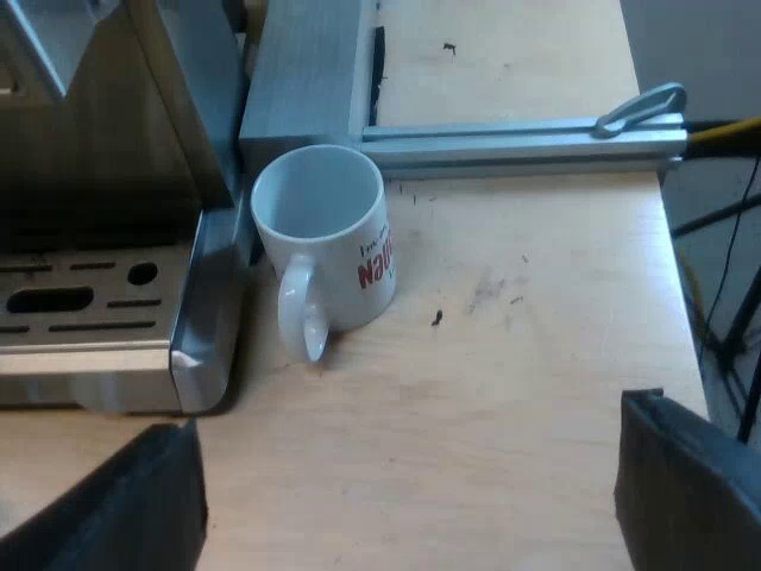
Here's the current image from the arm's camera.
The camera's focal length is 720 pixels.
Operator: Compute the depth of the metal lever near (642, 106) in camera coordinates. Report lengths in cm. Just the number.
Robot: 53.7
Operator: What's the end-to-end length of the white mug near (326, 244) (cm)? Just the number.
Robot: 12.4
Operator: Width of the white mug near (326, 244) please. Report lengths in cm. Just the number.
Robot: 7.5
Operator: Compute the depth of the white mug near (326, 244) in camera coordinates. Report lengths in cm. Just the number.
Robot: 42.1
